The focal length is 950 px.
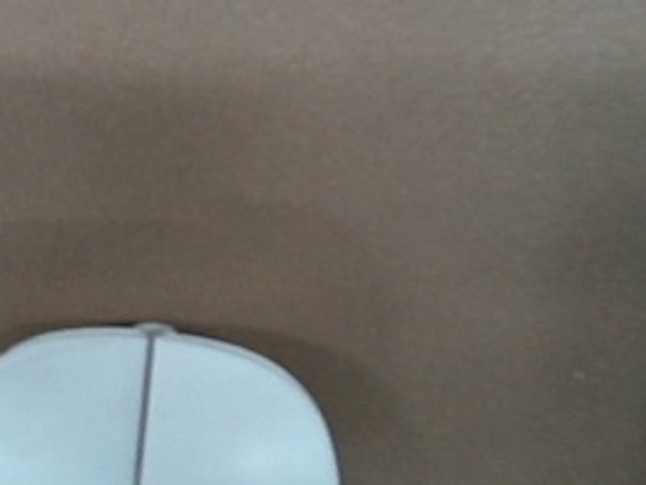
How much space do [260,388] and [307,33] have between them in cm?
4.7

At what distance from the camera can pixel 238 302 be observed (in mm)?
134

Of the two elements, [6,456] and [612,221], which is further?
[612,221]

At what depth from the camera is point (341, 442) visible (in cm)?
14.1

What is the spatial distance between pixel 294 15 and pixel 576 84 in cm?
3.9

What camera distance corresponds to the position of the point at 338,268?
5.33 inches

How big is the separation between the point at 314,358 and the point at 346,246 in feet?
0.056

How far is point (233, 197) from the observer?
13.1 cm

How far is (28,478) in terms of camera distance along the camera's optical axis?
0.117 m

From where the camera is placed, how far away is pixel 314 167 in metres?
0.132

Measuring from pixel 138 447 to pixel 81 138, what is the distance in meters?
0.042

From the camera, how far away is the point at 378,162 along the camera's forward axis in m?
0.133

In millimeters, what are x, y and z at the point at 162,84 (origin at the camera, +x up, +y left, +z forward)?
(21, 22, 127)

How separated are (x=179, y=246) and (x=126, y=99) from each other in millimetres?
22

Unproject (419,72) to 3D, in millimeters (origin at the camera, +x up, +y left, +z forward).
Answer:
(23, -12, 131)

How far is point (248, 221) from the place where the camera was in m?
0.132

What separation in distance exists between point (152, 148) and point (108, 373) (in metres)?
0.031

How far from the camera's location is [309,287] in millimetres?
135

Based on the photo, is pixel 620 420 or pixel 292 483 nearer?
pixel 292 483

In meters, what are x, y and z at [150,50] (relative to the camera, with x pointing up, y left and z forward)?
(0.026, 0.023, 0.126)

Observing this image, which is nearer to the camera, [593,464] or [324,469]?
[324,469]
